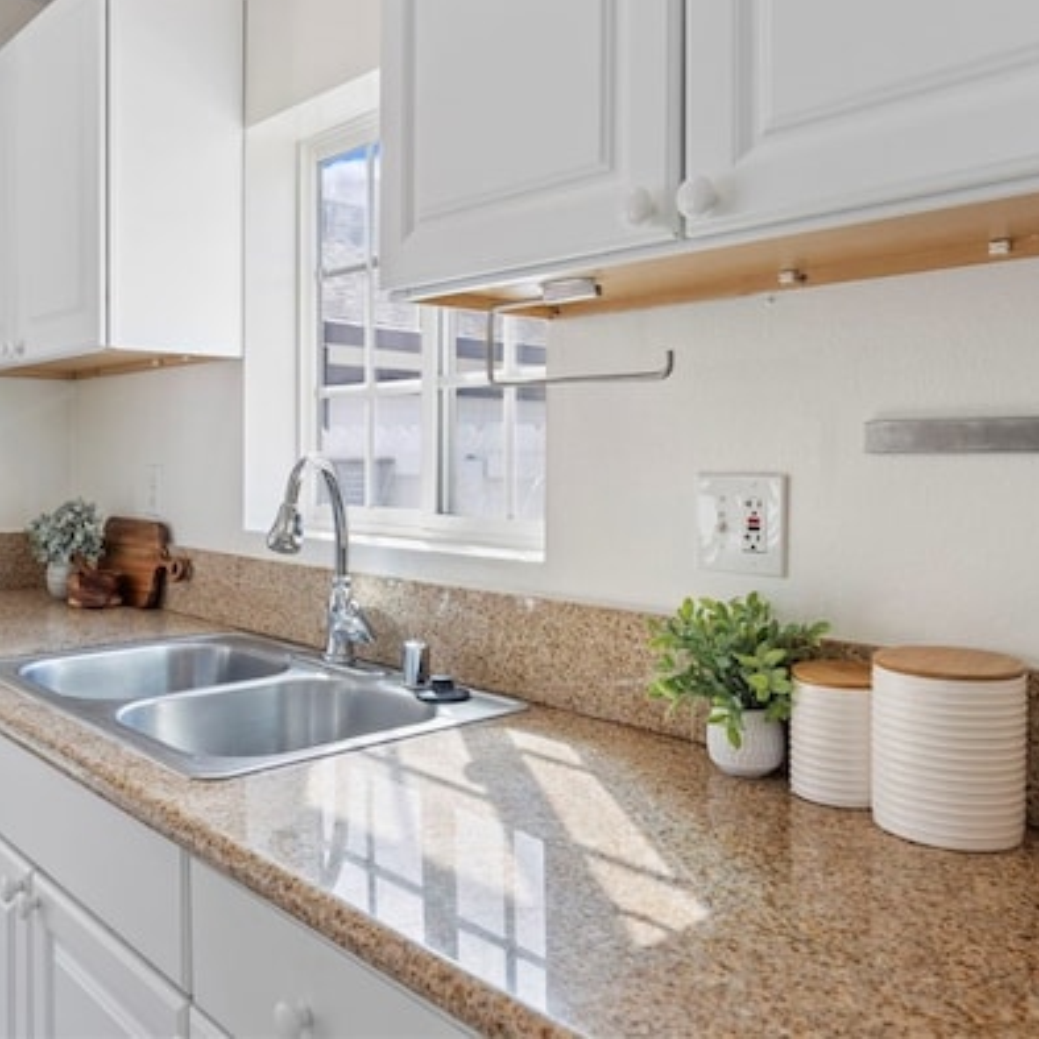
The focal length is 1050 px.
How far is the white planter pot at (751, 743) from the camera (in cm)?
115.0
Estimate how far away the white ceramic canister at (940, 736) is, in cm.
94.8
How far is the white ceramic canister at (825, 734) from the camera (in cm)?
106.3
